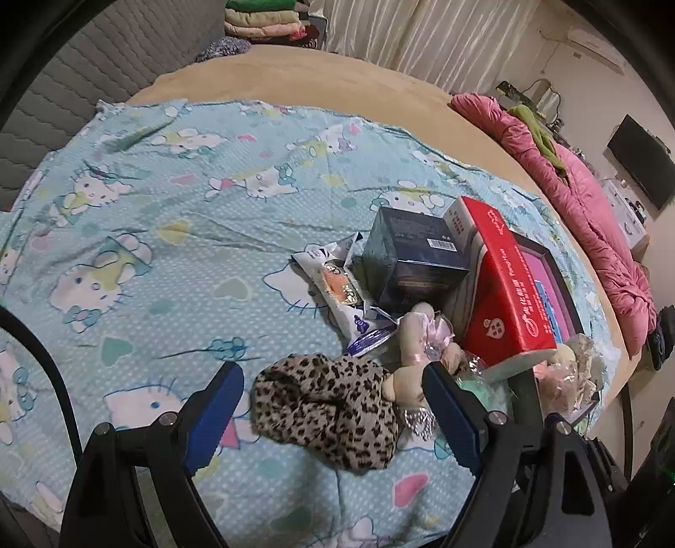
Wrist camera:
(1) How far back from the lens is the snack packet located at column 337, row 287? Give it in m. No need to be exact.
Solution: 0.22
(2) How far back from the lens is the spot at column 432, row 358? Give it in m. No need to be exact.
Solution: 0.20
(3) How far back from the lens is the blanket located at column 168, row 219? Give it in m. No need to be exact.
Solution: 0.22
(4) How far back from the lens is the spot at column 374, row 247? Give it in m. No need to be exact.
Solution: 0.24
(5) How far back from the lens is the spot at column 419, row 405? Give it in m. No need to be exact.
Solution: 0.17
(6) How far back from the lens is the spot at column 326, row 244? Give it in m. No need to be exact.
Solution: 0.27
